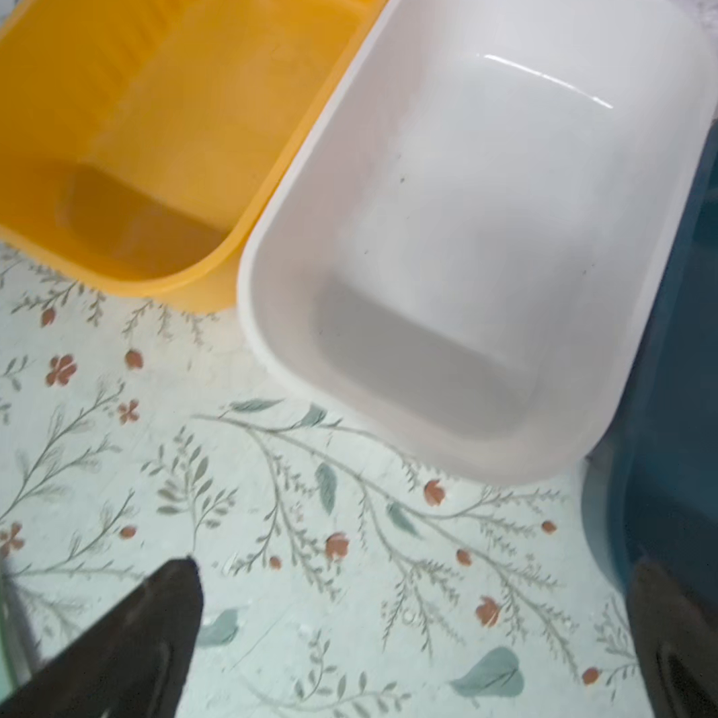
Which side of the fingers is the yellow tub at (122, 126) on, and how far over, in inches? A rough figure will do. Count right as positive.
-7
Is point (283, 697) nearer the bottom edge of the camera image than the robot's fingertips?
yes
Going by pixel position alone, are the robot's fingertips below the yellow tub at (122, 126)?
yes
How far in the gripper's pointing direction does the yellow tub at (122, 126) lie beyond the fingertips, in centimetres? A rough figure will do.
25
